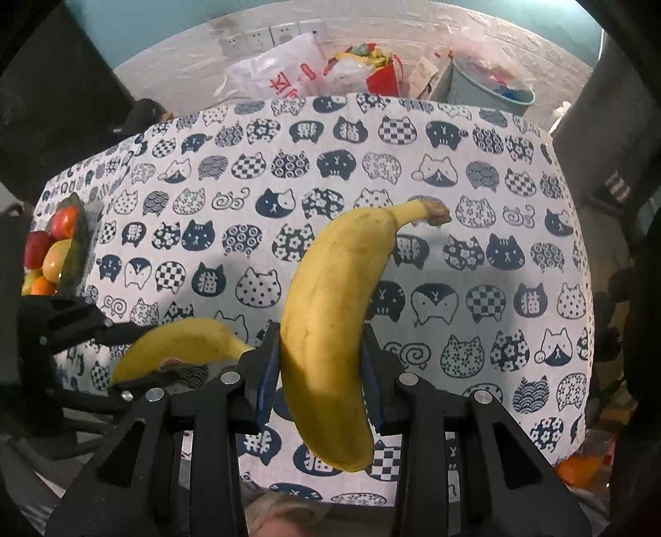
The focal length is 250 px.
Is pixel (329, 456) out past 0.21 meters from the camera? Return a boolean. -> false
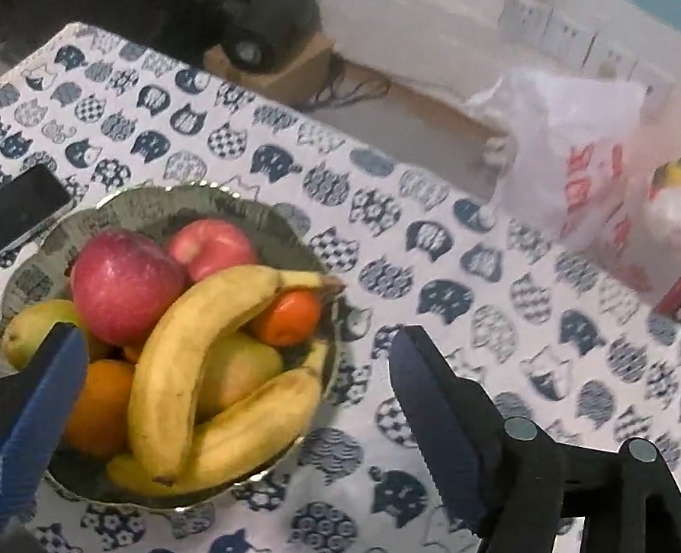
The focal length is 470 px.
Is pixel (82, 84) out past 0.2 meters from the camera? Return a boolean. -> true
